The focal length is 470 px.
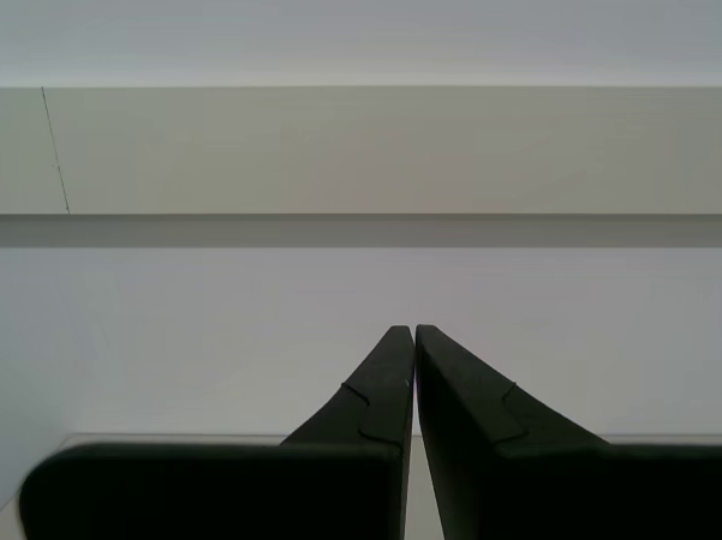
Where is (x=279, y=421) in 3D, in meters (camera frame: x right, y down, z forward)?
(-0.090, 0.168, 0.522)

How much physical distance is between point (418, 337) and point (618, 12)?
16.53 inches

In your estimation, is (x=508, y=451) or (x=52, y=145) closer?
(x=508, y=451)

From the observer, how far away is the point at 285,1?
0.386 meters

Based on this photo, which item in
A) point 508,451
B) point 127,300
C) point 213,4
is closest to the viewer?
point 508,451

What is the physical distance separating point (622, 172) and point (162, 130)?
403 mm

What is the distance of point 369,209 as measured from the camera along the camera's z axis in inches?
16.68

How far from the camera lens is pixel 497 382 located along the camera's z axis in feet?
0.241

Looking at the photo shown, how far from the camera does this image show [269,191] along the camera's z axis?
0.419 m

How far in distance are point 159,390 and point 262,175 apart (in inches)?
10.48

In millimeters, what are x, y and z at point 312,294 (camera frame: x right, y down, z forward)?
(-49, 25, 480)

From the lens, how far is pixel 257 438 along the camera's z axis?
522 millimetres

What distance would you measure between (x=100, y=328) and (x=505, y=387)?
0.510 metres

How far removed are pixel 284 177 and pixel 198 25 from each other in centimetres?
14.1

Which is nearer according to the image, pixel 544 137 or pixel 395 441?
pixel 395 441

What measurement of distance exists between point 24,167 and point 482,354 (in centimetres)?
46.9

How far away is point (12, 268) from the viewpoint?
0.469 m

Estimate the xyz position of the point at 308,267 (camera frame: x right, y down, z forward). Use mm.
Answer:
(-53, -3, 472)

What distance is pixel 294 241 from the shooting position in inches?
18.31

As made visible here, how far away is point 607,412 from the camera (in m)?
0.523

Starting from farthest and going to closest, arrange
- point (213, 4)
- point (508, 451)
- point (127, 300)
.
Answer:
point (127, 300) → point (213, 4) → point (508, 451)

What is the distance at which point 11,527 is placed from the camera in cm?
42.2
